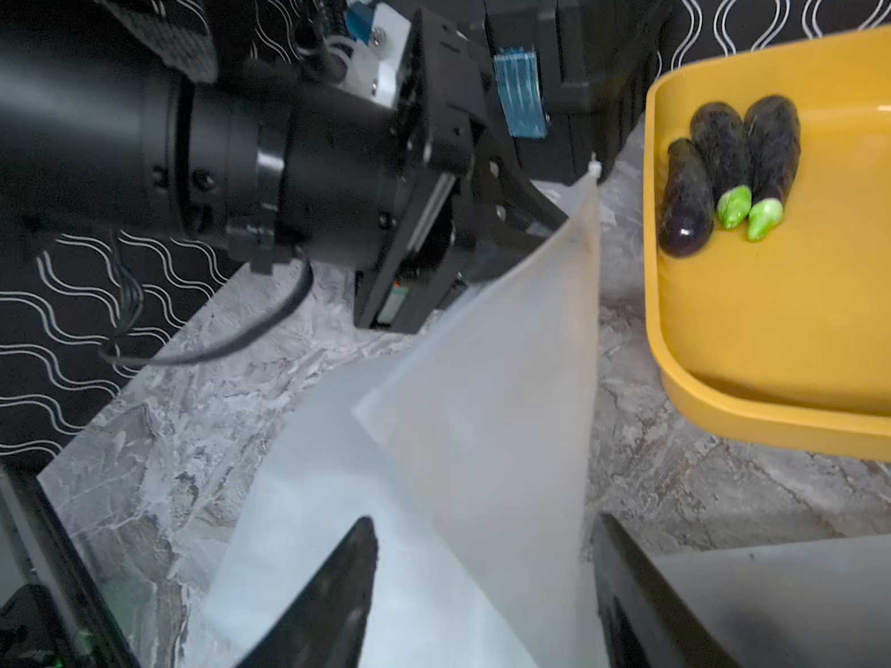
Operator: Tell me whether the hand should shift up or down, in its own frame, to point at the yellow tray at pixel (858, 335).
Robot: down
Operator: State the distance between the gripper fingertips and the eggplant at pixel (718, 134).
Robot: 15.7 inches
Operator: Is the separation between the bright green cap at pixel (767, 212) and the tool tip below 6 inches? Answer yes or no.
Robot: no
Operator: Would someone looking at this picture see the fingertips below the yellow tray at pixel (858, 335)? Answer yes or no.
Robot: yes
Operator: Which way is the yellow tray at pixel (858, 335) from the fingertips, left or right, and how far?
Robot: 9.9 inches to the right
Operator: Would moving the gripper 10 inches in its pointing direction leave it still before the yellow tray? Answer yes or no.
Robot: no
